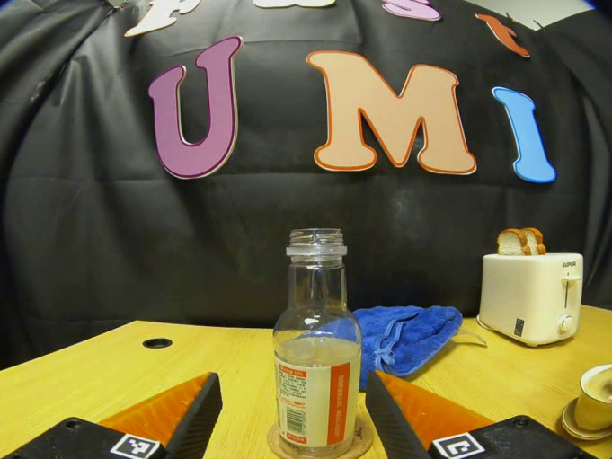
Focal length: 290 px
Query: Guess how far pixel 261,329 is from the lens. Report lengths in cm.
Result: about 52.5 cm
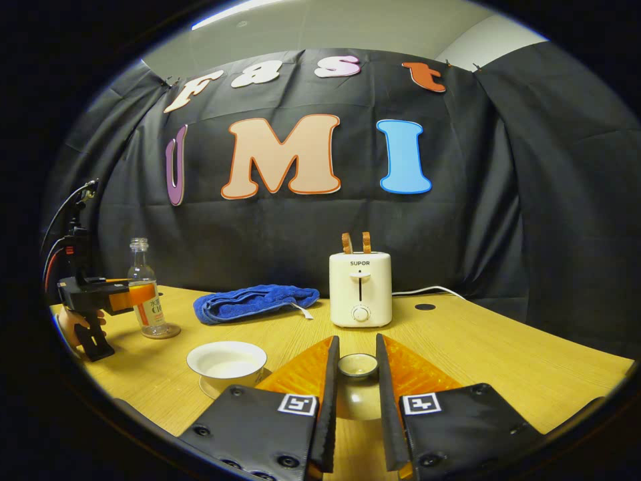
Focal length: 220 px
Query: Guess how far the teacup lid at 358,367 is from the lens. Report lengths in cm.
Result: about 10.6 cm
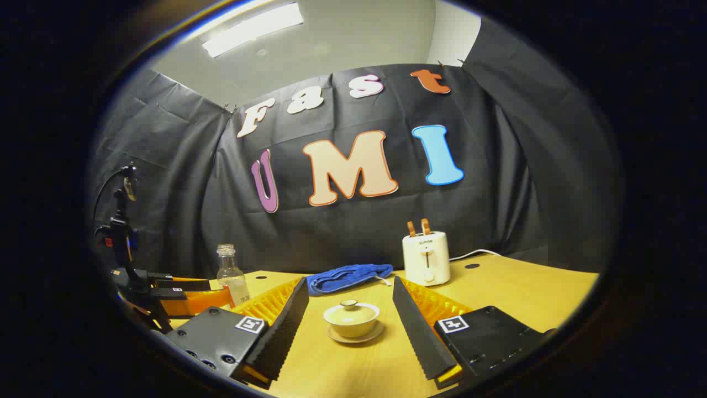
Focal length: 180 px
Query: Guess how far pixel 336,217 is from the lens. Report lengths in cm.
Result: about 74.2 cm
